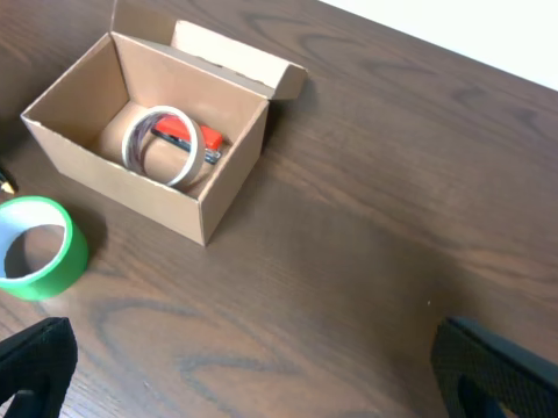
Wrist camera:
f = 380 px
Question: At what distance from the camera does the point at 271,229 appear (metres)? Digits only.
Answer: 0.415

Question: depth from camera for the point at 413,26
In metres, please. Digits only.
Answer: 0.596

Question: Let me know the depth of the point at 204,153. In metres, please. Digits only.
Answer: 0.400

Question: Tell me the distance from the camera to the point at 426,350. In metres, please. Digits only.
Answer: 0.379

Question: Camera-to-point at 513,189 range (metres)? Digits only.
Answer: 0.485

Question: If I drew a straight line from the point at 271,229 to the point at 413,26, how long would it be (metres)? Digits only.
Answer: 0.416

